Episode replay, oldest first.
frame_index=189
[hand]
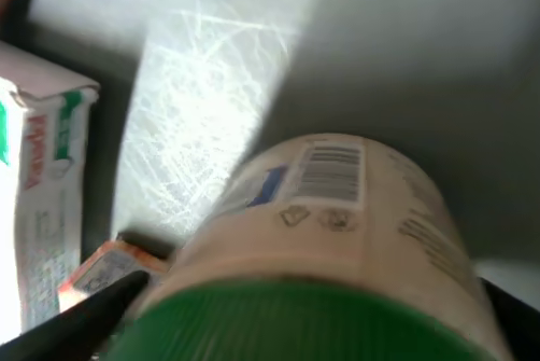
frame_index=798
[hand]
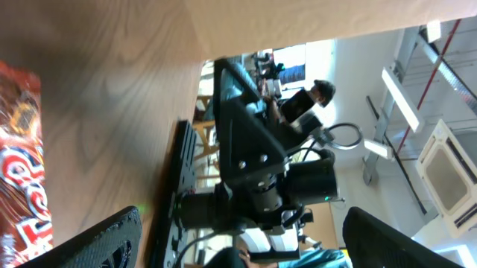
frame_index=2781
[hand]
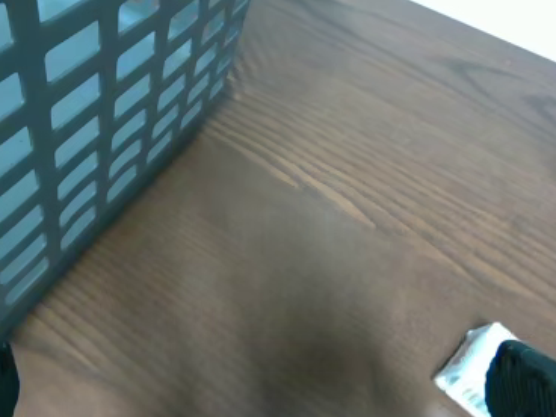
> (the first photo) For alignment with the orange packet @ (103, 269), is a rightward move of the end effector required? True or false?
false
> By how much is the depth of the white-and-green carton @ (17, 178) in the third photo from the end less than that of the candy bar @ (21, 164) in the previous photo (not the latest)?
3.9 in
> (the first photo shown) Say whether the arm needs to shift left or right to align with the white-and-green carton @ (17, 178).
left
